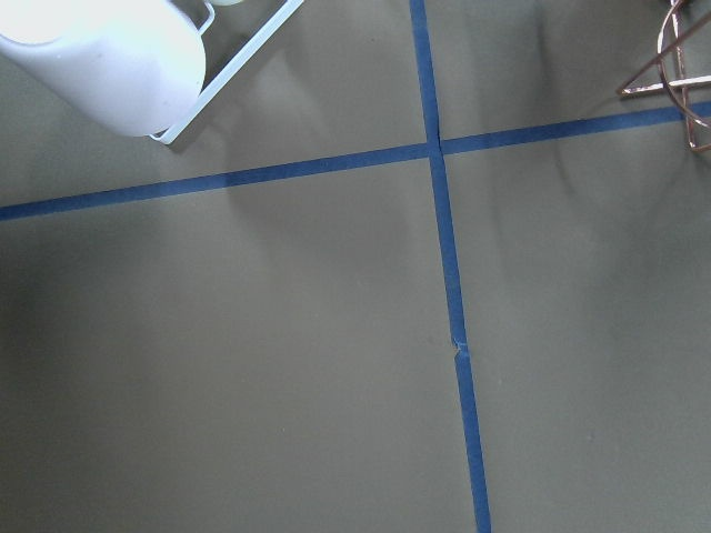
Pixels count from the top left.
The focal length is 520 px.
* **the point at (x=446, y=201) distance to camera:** 35 cm
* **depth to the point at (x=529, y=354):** 34 cm
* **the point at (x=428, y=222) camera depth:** 35 cm
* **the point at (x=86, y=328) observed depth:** 37 cm
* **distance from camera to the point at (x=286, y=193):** 36 cm
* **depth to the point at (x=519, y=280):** 34 cm
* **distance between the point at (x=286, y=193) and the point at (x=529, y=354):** 20 cm
